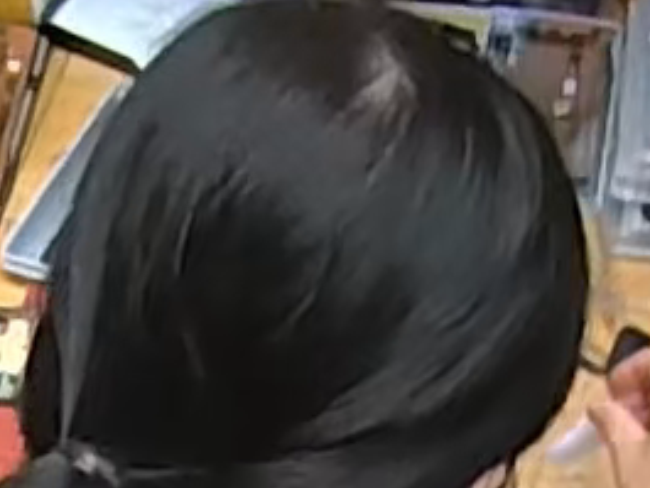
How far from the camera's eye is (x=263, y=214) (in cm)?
41.1

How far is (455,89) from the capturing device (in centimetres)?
43.4

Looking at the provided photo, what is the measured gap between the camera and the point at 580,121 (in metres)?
1.008

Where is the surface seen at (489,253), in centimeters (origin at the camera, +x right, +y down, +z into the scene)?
(4.5, 0.3, 42.2)

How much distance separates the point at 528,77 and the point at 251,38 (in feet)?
2.029

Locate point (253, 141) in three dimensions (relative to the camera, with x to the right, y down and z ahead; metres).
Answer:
(-0.019, -0.028, 0.420)

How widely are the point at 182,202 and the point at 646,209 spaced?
1.905 ft

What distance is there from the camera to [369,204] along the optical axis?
1.346 feet

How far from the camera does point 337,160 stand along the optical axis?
413 mm

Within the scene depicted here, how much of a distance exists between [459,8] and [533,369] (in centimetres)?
65.5

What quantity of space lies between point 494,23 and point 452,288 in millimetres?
685

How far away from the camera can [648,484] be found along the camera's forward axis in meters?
0.690

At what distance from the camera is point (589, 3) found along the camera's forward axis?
1086mm

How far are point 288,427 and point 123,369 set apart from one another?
0.048 metres

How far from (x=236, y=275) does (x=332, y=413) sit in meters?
0.047

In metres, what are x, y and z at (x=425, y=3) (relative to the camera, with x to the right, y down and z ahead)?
(0.070, -0.167, 1.076)

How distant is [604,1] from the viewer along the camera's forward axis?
1.078 m

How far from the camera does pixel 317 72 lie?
0.432m
